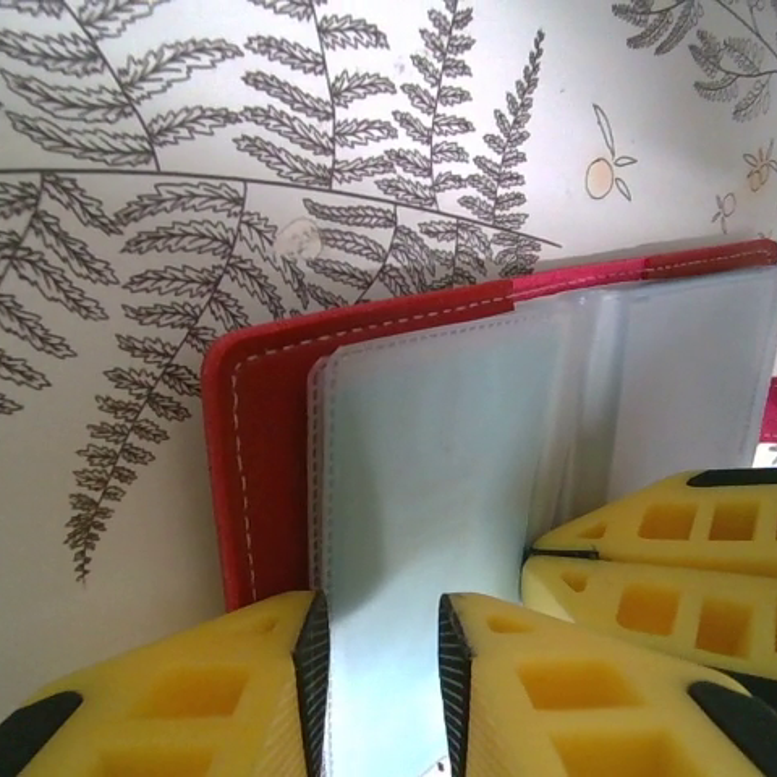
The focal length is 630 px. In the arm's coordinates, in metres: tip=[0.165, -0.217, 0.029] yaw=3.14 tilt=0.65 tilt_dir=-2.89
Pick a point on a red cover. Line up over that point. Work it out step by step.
Red cover: at (258, 368)
Going straight down, the gripper lands at: (343, 585)
Gap right in the image ≈ -0.012 m
Gap up in the image ≈ 0.038 m
Image right, in the arm's axes = (cos(yaw), sin(yaw)) = (cos(3.14), sin(3.14)) = (-1.000, 0.002)
Image up, in the arm's axes = (-sin(yaw), cos(yaw)) = (-0.002, -1.000)
Move = gap right × image right + gap up × image up = -0.012 × (-1.000, 0.002) + 0.038 × (-0.002, -1.000) = (0.012, -0.038) m
New position = tip + move = (0.165, -0.217) + (0.012, -0.038) = (0.177, -0.255) m
Distance to move = √(0.012² + (-0.038)²) = 0.040 m
Lined up to begin with (within 0.02 m)? 0.040 ≥ 0.02, so no
